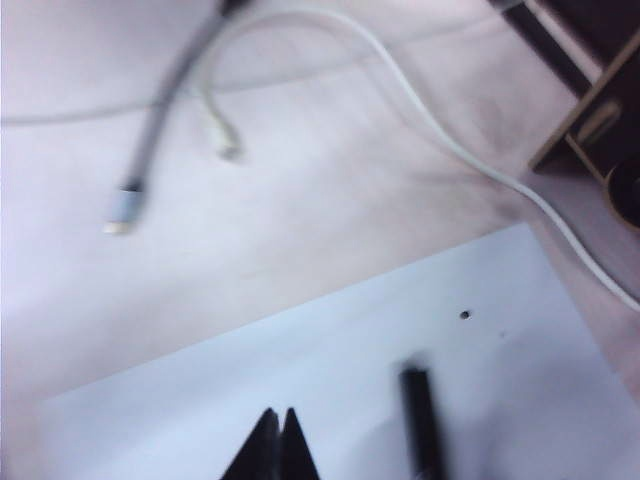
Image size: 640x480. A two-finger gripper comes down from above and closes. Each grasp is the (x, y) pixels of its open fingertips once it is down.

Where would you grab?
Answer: [[201, 141], [238, 129]]

